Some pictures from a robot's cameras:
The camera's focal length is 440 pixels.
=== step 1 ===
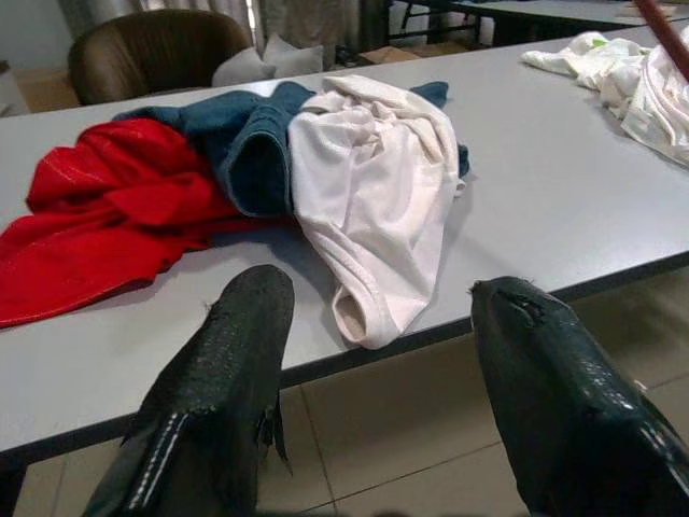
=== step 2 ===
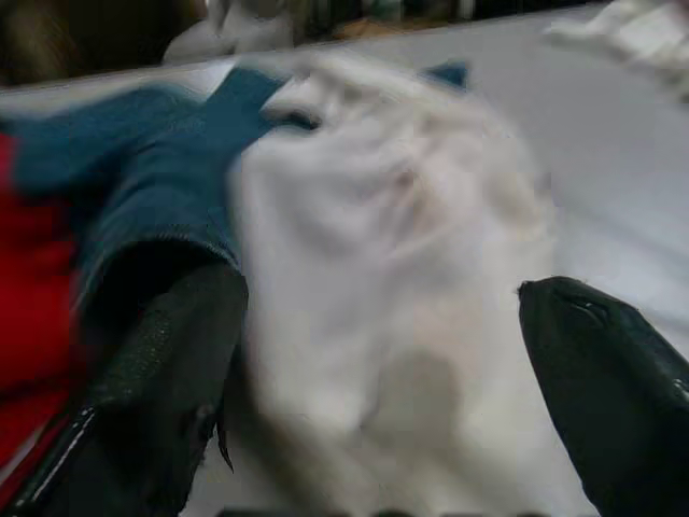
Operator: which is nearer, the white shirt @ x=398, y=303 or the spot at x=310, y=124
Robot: white shirt @ x=398, y=303
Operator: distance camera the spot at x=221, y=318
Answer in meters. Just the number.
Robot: 0.086
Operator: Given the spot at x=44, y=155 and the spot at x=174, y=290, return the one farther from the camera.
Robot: spot at x=44, y=155
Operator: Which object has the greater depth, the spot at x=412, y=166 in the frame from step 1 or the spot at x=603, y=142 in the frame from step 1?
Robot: spot at x=603, y=142 in the frame from step 1
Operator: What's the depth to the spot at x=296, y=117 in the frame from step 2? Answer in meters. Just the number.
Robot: 0.355
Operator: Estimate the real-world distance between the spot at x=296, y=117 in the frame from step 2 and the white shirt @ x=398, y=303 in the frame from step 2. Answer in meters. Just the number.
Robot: 0.252
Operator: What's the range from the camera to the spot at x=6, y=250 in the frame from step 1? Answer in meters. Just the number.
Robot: 0.325
